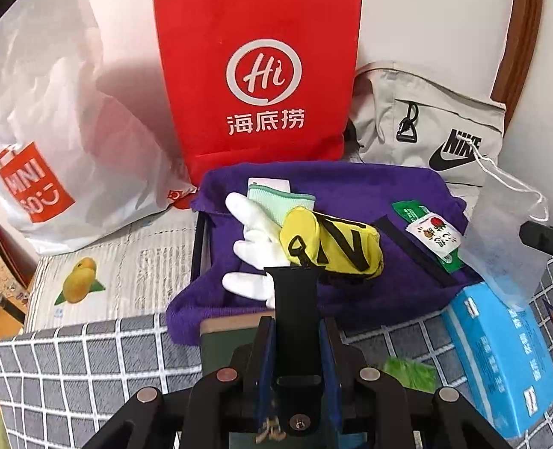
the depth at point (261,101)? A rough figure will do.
Estimated at 0.29 meters.
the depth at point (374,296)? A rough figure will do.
Estimated at 0.24 meters.
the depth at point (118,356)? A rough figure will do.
Estimated at 0.19 meters.
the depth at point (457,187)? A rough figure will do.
Estimated at 0.39 meters.
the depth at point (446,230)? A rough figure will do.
Estimated at 0.29 meters.
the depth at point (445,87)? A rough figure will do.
Estimated at 0.31 meters.
